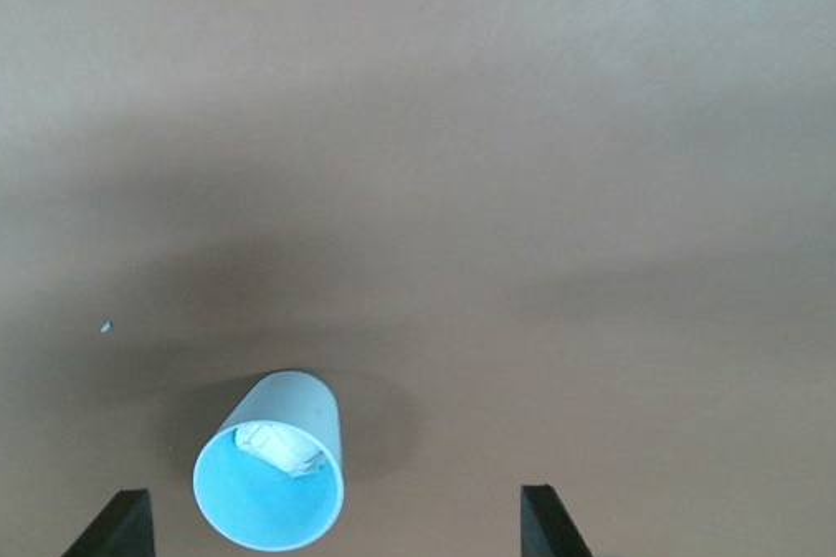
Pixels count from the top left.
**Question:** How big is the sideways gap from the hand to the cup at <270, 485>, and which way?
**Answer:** left by 5.3 cm

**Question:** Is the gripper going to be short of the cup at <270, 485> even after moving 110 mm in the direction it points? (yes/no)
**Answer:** yes

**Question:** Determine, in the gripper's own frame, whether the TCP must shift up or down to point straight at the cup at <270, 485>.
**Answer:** down

